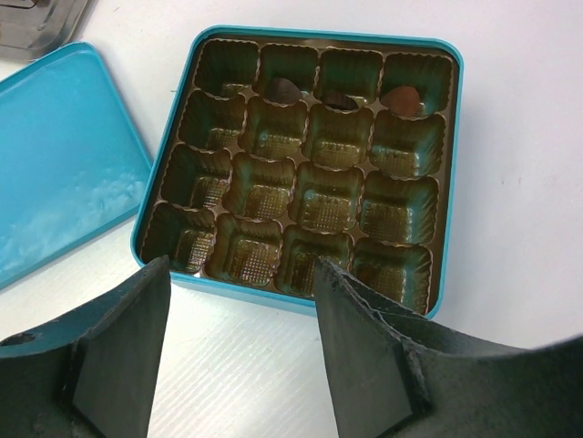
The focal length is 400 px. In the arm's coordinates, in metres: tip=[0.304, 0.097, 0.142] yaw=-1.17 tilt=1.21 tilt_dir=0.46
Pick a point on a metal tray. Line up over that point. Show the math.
Metal tray: pixel (293, 182)
Going straight down, the gripper lands at: (263, 293)
Error right in the picture ~ 0.019 m
Error up in the picture ~ 0.079 m
Picture right, in the arm's axes = (cos(yaw), sin(yaw)) = (cos(-1.17), sin(-1.17)) = (0.390, -0.921)
Picture up, in the arm's axes = (-sin(yaw), cos(yaw)) = (0.921, 0.390)
Move = error right * picture right + error up * picture up = 0.019 * (0.390, -0.921) + 0.079 * (0.921, 0.390) = (0.080, 0.013) m
Goal = tip + move = (0.304, 0.097) + (0.080, 0.013) = (0.384, 0.110) m
Length of the move = sqrt(0.080**2 + 0.013**2) = 0.081 m
Lined up before moving (within 0.02 m)? 0.081 >= 0.02, so no
